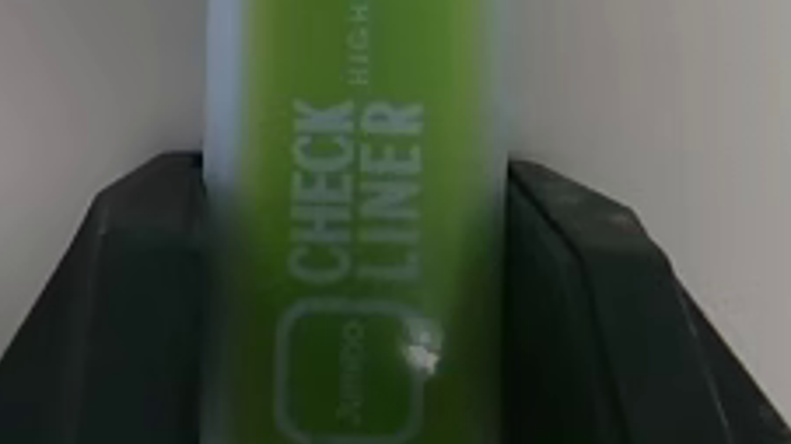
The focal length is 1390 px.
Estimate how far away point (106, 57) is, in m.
0.120
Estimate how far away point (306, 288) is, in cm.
10.3
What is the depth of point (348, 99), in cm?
10.3
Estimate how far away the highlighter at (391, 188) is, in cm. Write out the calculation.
Physical size ~ 2.2 cm
Opposite edges: (211, 188), (502, 188)
Size in the image = 502 - 211 = 291 px
Depth = focal length * physical size / size in the image = 1390 * 2.2 / 291 = 10.5 cm
